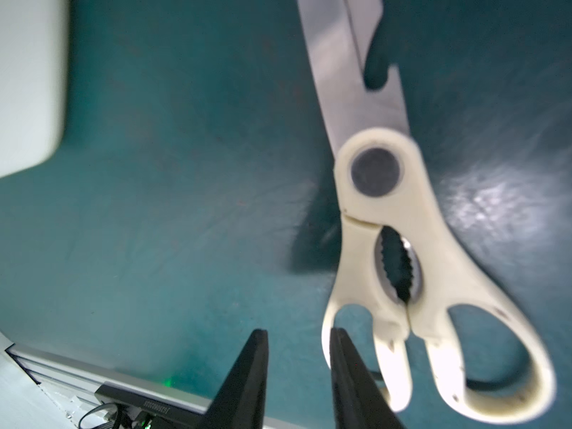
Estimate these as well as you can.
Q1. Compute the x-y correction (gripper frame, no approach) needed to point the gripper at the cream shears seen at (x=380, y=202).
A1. 3.0 cm right; 5.6 cm up

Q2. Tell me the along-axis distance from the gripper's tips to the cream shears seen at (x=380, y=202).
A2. about 0.9 cm

